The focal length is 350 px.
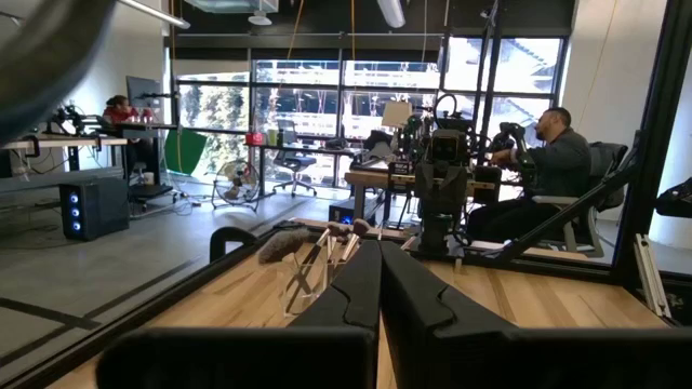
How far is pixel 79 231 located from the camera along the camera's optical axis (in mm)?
2941

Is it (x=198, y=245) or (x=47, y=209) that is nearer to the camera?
(x=198, y=245)

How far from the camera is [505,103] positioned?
14.158 ft

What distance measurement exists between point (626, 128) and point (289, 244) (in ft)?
14.848

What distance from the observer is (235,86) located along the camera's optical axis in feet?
15.581

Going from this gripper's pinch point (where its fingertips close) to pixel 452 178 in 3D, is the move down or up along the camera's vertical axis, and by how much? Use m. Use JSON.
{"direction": "up", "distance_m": 0.051}

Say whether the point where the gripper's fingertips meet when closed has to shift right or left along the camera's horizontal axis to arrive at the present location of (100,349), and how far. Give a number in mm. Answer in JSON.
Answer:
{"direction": "left", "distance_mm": 296}

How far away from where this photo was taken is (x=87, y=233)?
2932mm

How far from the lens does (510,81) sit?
425.5cm

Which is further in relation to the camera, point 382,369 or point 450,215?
point 450,215

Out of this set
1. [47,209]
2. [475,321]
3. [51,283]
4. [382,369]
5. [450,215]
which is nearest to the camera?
[475,321]

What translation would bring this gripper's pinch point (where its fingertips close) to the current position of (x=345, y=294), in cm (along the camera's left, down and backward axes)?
(1.1, 0.0, 3.9)

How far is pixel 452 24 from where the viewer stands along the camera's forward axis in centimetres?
419.2

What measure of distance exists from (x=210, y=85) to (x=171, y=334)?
5377 millimetres

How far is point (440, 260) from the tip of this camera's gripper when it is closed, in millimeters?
670

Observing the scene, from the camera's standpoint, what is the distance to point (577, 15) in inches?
151.83

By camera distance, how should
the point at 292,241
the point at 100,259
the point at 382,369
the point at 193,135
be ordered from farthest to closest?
1. the point at 193,135
2. the point at 100,259
3. the point at 292,241
4. the point at 382,369

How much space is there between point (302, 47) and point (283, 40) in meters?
0.268

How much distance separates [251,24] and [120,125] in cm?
218.3

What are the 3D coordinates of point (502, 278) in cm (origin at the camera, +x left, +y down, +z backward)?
(-29.6, 15.5, -67.2)

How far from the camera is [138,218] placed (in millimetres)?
3673

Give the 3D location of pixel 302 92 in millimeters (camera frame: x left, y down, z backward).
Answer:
(605, -1383, -4584)

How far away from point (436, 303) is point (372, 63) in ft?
15.275

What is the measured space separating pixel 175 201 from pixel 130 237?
1279mm

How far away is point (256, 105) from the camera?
15.479ft

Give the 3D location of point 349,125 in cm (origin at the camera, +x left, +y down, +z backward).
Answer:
(-1.8, -93.1, -452.8)
